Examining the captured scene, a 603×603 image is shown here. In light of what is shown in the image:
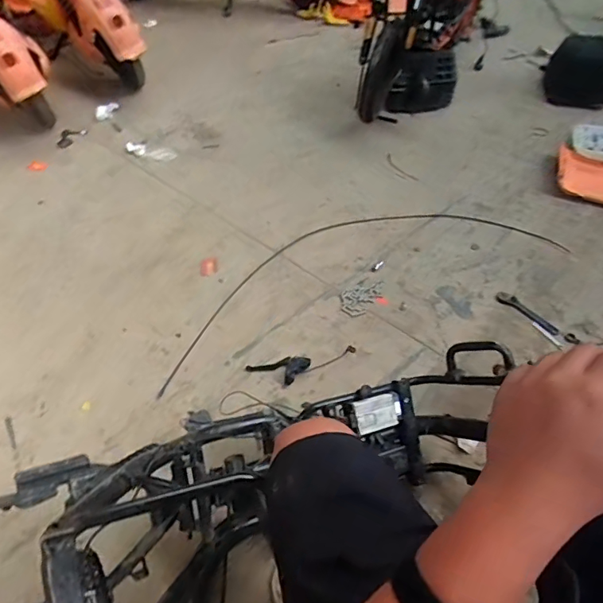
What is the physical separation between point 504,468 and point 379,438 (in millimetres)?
749

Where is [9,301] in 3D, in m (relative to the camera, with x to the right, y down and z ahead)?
(-0.870, -0.001, 1.440)

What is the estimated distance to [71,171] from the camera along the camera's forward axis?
1821 millimetres

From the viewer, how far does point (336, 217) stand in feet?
5.608

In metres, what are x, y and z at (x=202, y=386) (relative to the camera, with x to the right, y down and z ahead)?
(-0.255, 0.218, 1.245)

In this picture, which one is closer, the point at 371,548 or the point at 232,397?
the point at 371,548

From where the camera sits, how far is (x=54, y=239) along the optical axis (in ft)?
5.163

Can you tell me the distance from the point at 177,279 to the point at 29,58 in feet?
3.361

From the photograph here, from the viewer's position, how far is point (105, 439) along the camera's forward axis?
1141 millimetres

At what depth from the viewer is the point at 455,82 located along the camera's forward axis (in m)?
2.317

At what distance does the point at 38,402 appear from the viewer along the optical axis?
1.170 m

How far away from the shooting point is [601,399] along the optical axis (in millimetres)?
303

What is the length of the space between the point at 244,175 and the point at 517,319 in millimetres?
1060

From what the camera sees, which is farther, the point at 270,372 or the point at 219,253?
the point at 219,253

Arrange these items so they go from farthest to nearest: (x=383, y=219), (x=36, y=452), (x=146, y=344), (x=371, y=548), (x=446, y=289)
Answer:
1. (x=383, y=219)
2. (x=446, y=289)
3. (x=146, y=344)
4. (x=36, y=452)
5. (x=371, y=548)

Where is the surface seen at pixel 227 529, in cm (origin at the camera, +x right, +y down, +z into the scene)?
(-13.7, 42.4, 89.7)

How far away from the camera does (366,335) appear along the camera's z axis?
4.481 ft

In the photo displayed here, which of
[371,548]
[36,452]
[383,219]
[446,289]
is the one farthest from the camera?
[383,219]

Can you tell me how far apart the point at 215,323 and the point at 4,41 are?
127.9cm

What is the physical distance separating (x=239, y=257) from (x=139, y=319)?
0.372 metres

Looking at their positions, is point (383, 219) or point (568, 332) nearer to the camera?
point (568, 332)

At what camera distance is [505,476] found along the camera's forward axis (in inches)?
12.35

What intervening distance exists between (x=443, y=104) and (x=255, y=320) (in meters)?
1.585
